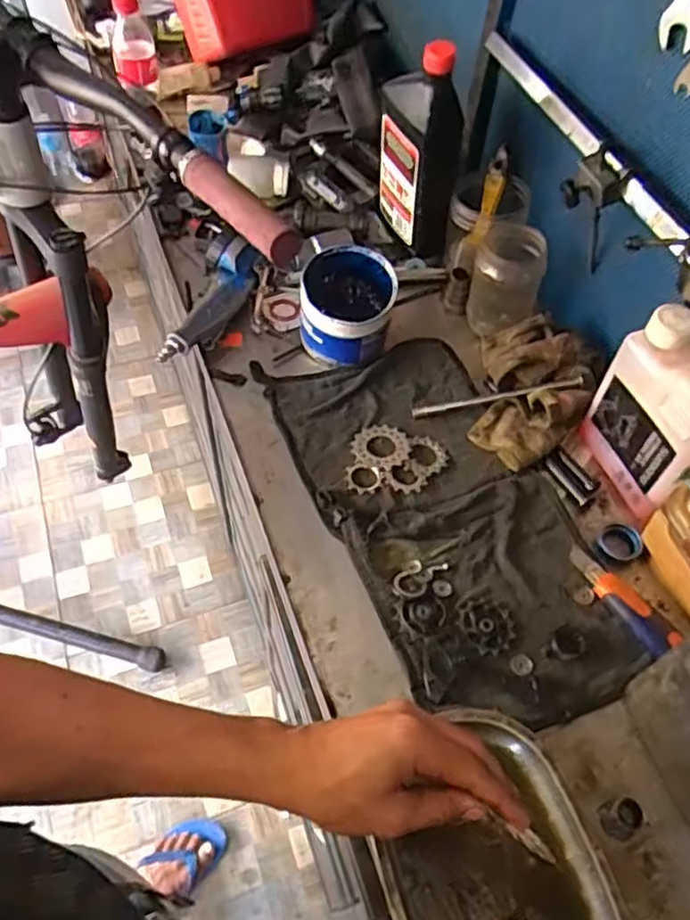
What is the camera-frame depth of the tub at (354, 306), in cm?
74.5
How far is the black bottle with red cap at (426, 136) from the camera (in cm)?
78.3
